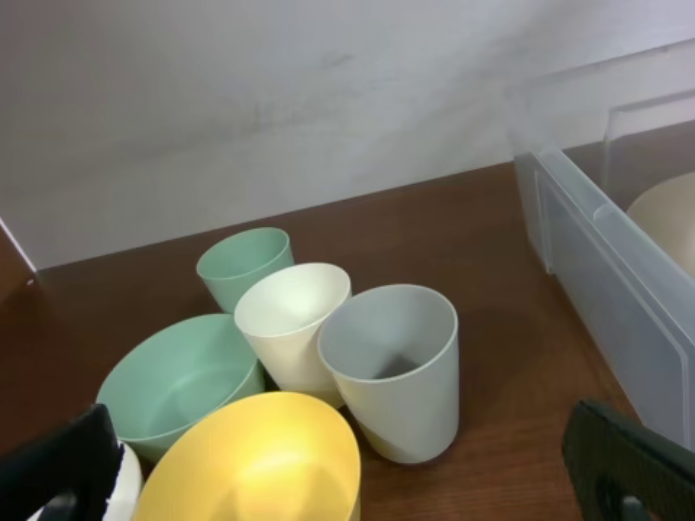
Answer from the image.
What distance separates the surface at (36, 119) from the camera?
Approximately 595 mm.
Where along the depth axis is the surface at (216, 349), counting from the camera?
Approximately 383 mm.
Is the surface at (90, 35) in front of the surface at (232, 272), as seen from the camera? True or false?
False.
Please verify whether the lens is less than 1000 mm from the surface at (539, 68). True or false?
True.
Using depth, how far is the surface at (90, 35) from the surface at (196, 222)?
Approximately 255 mm.
